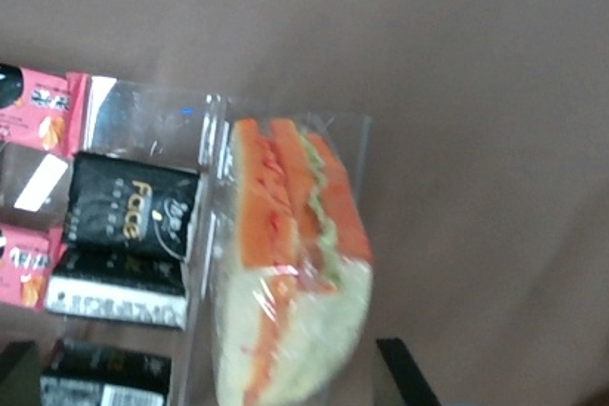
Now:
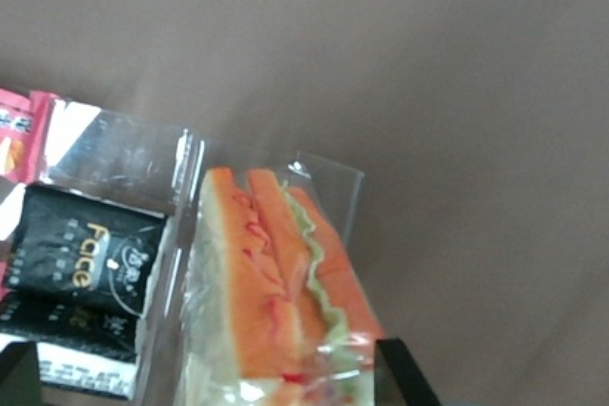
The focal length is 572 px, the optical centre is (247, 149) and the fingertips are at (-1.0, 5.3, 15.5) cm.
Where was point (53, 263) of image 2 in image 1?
[105, 218]
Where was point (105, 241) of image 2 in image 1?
[149, 196]
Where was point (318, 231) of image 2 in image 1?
[327, 166]
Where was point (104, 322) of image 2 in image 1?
[153, 266]
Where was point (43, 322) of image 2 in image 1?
[102, 268]
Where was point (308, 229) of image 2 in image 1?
[317, 164]
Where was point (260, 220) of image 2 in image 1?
[277, 158]
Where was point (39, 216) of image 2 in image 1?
[89, 178]
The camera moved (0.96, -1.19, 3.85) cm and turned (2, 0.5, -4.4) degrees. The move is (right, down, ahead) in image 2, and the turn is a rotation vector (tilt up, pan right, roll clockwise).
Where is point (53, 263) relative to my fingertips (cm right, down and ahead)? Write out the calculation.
Same point in image 1: (105, 218)
Lens distortion: small
Corrected for the turn = (105, 218) rotated by (-2, -0.5, 4.4) degrees = (93, 227)
Parallax in x = 93 - 53 = 40 px
Pixels from centre = 93 - 247 = -154 px
Depth = (focal length * move right - pixels from centre * move ahead) / parallax = (572 * 0.96 - (-154) * 3.85) / 40 = (549.12 - (-592.9)) / 40 = 1142.02 / 40 = 28.6 cm
Right of the camera = (x - centre x) * depth / focal length = (53 - 247) * 28.6 / 572 = -9.7 cm
Down from the camera = (y - centre y) * depth / focal length = (263 - 149) * 28.6 / 572 = 5.7 cm
Offset = (right, down, depth) - fingertips = (-9.7, 5.7, 28.6) - (-1.0, 5.3, 15.5) = (-8.7, 0.4, 13.1) cm
Between the fingers? no
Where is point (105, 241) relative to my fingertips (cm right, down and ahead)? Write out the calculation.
Same point in image 1: (149, 196)
Lens distortion: small
Corrected for the turn = (149, 196) rotated by (-2, -0.5, 4.4) degrees = (139, 208)
Parallax in x = 139 - 105 = 34 px
Pixels from centre = 139 - 247 = -108 px
Depth = (focal length * move right - pixels from centre * move ahead) / parallax = (572 * 0.96 - (-108) * 3.85) / 34 = (549.12 - (-415.8)) / 34 = 964.92 / 34 = 28.4 cm
Right of the camera = (x - centre x) * depth / focal length = (105 - 247) * 28.4 / 572 = -7.1 cm
Down from the camera = (y - centre y) * depth / focal length = (241 - 149) * 28.4 / 572 = 4.6 cm
Offset = (right, down, depth) - fingertips = (-7.1, 4.6, 28.4) - (-1.0, 5.3, 15.5) = (-6.1, -0.7, 12.9) cm
Between the fingers? no
